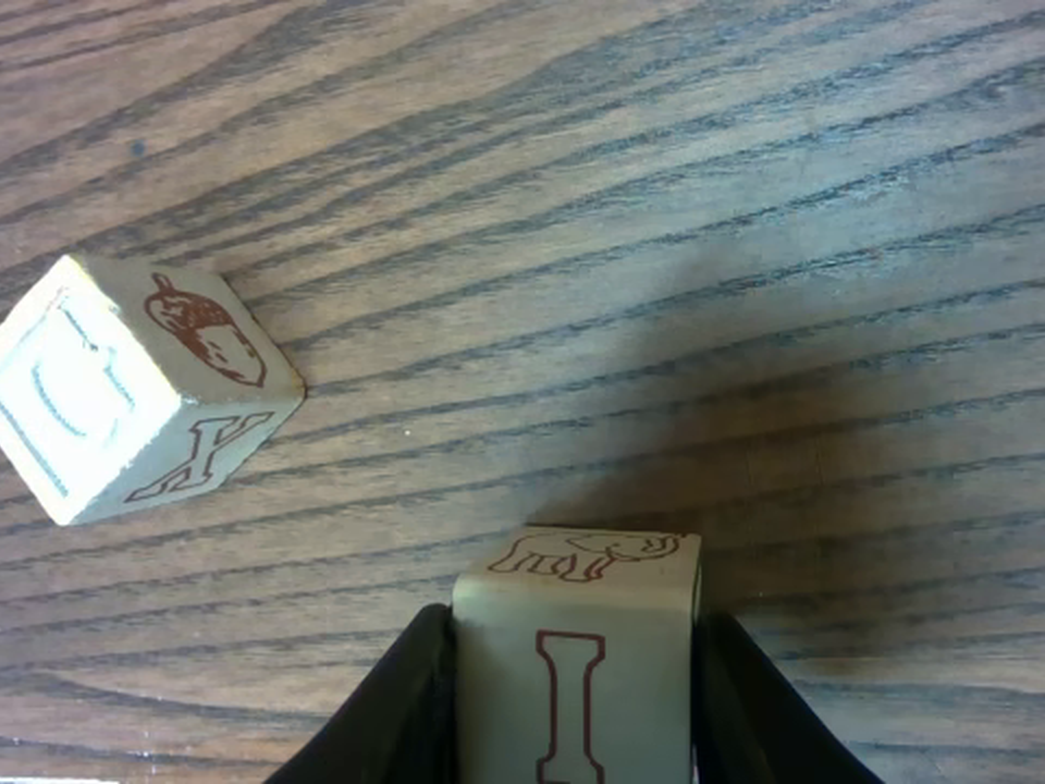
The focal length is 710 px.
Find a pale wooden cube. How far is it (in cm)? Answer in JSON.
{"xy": [133, 384], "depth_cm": 10.0}
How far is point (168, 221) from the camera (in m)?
0.133
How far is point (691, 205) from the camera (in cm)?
11.1
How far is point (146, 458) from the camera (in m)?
0.103
